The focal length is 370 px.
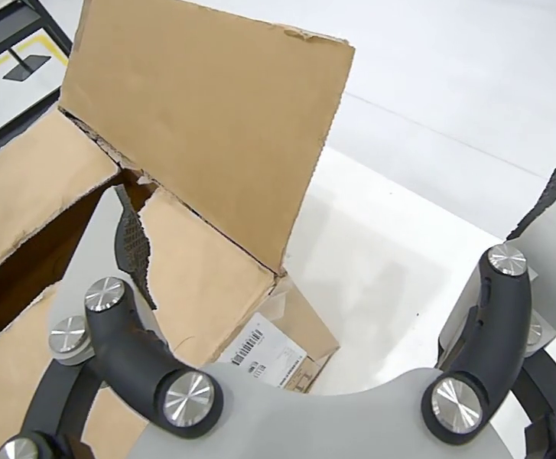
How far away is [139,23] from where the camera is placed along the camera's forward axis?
25.7cm

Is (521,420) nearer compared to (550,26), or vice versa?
(521,420)

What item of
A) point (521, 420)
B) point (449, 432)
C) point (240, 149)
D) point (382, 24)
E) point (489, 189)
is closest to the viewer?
point (449, 432)

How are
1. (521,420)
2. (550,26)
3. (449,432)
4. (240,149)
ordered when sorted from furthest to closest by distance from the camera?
(550,26)
(521,420)
(240,149)
(449,432)

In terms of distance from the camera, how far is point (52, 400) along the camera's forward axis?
0.087 metres

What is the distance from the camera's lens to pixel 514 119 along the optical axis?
1121mm

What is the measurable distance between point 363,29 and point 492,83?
2.385 ft

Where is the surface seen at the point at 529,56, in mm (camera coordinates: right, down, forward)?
(986, -663, 1222)

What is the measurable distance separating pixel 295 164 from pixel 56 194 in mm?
201

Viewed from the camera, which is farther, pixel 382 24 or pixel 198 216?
pixel 382 24

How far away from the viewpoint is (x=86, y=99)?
0.316 metres

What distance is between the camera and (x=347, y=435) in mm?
61

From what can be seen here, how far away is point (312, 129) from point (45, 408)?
0.127 metres

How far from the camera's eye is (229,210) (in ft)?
0.680

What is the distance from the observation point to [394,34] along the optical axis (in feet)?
5.083

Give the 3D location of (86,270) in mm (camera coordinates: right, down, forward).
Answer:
(-46, 9, 100)

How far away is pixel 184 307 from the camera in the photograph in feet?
0.662

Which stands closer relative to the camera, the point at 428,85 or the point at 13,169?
the point at 13,169

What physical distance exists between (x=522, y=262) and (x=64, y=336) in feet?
0.327

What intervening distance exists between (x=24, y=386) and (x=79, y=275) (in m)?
0.161

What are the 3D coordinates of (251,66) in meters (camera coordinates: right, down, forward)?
(-0.017, -0.083, 0.186)

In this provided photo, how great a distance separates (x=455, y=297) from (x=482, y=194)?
88.8 centimetres

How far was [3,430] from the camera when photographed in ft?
0.694
